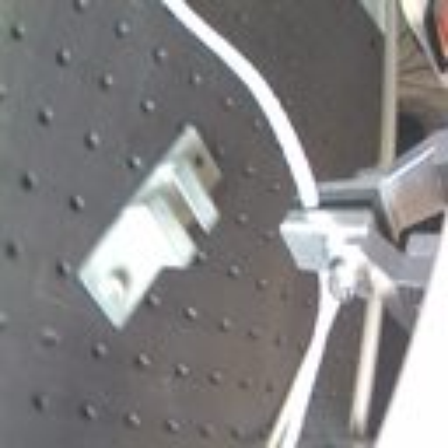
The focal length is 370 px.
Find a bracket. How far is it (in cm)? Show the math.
Pixel: (155, 225)
Edges: (128, 205), (193, 257)
Apparent size = sqrt((193 - 128)**2 + (257 - 205)**2) = 83 px
Physical size ~ 3.6 cm
Depth = focal length * physical size / apparent size = 370 * 3.6 / 83 = 16.0 cm
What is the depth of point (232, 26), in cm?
22.3
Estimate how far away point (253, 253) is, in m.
0.23
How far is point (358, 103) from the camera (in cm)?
30.9
